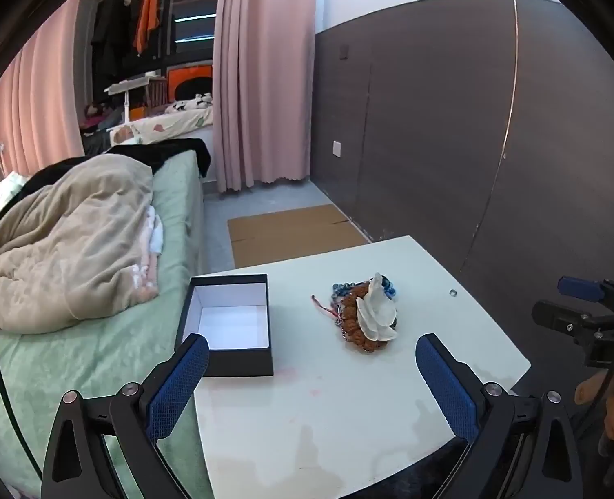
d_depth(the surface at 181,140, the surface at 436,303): 29.8 in.
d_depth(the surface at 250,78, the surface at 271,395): 41.1 in.
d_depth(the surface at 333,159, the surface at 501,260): 35.8 in.
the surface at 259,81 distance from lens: 51.8 in.
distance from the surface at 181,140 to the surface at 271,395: 51.0 in.
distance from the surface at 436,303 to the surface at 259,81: 62.4 in.
